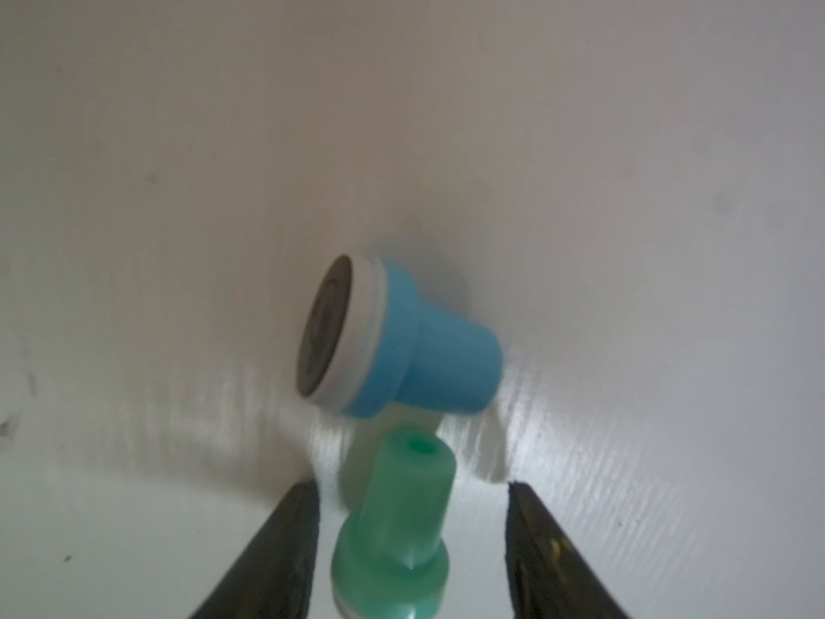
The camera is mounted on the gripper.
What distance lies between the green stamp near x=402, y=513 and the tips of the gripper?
About 18 mm
